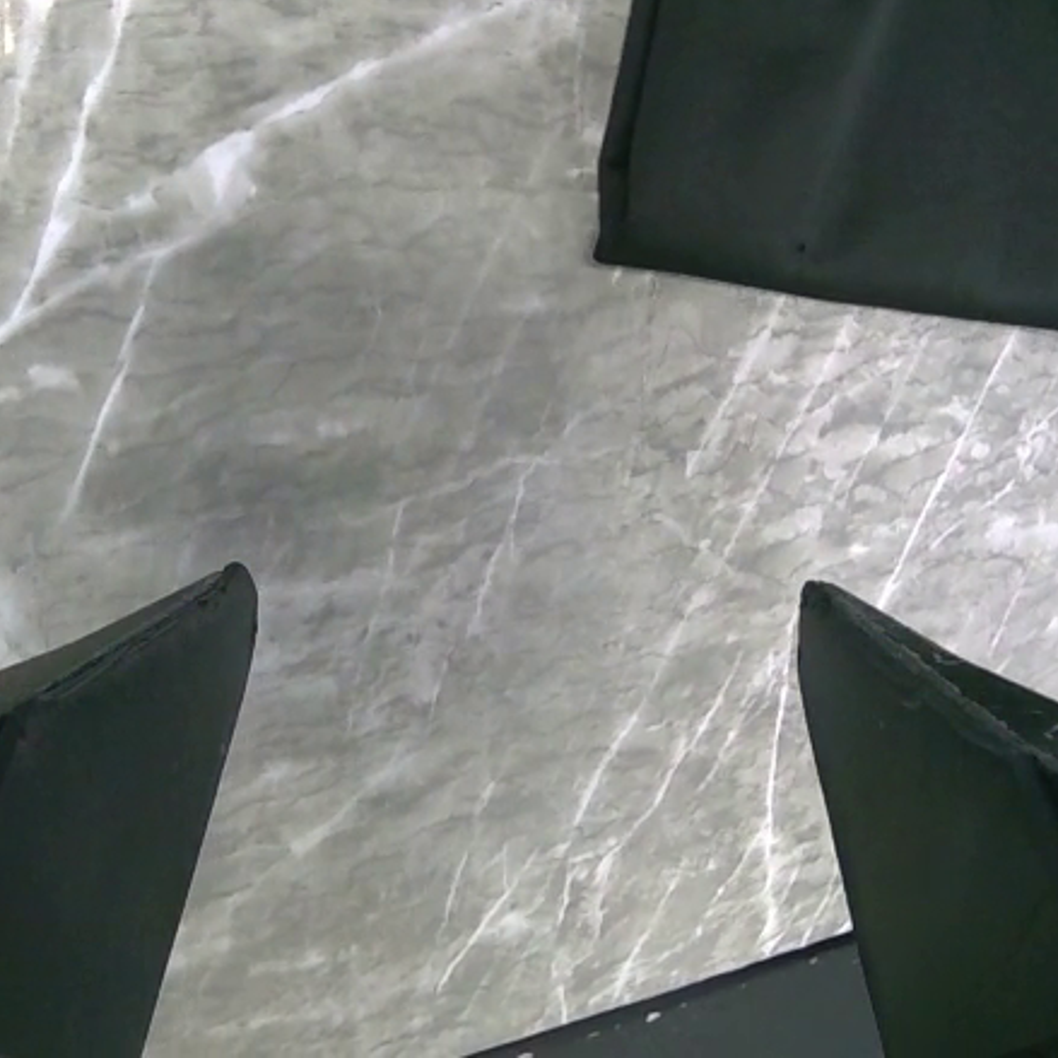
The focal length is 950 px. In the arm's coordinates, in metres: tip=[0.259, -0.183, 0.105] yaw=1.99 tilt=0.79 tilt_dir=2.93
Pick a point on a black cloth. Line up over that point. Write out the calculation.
Black cloth: pixel (888, 104)
Spot straight below the gripper: (340, 466)
Error right in the image ≈ 0.158 m
Error up in the image ≈ 0.091 m
Image right, in the arm's axes = (cos(yaw), sin(yaw)) = (cos(1.99), sin(1.99)) = (-0.407, 0.913)
Image up, in the arm's axes = (-sin(yaw), cos(yaw)) = (-0.913, -0.407)
Move = error right × image right + error up × image up = 0.158 × (-0.407, 0.913) + 0.091 × (-0.913, -0.407) = (-0.147, 0.107) m
Target = tip + move = (0.259, -0.183) + (-0.147, 0.107) = (0.112, -0.076) m
Length of the move = √((-0.147)² + 0.107²) = 0.182 m
Already lined up (within 0.02 m)? 0.182 ≥ 0.02, so no
